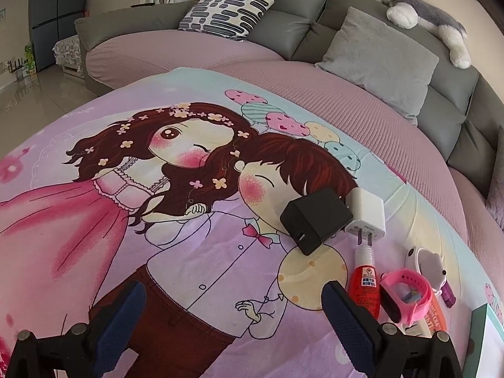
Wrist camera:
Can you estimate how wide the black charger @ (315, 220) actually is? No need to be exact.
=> 4 centimeters
